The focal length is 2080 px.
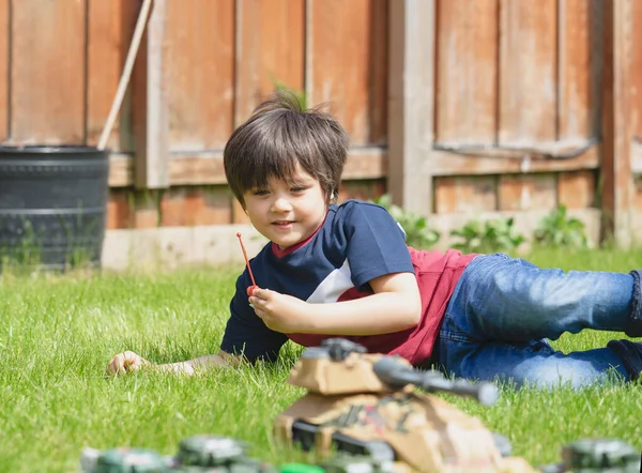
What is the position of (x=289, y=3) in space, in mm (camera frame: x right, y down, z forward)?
(-163, -1204, 10764)

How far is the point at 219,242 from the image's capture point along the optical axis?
34.4ft

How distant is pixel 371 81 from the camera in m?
11.4

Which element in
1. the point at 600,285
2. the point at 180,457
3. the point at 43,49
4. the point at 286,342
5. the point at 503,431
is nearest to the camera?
the point at 180,457

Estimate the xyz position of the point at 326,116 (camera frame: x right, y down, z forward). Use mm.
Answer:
(16, -330, 5702)

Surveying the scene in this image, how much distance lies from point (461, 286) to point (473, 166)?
6187mm

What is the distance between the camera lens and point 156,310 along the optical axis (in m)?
7.47

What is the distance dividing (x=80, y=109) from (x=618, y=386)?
198 inches

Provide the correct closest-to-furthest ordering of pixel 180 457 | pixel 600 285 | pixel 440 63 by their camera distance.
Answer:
pixel 180 457 < pixel 600 285 < pixel 440 63

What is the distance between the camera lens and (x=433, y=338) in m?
5.74

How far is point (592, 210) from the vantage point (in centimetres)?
1294

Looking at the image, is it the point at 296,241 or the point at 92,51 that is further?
the point at 92,51

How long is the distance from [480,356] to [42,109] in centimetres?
448

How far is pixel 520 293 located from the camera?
5.48 m

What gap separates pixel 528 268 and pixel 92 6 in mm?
4555

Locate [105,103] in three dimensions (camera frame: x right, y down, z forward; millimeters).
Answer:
(-1034, -639, 9970)

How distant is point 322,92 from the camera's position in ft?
36.4

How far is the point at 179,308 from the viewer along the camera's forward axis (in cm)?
751

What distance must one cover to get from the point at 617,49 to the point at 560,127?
63 centimetres

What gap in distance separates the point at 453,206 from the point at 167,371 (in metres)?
6.48

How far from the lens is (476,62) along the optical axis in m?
11.9

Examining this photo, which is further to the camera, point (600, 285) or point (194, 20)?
point (194, 20)

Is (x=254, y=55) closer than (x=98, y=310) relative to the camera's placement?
No
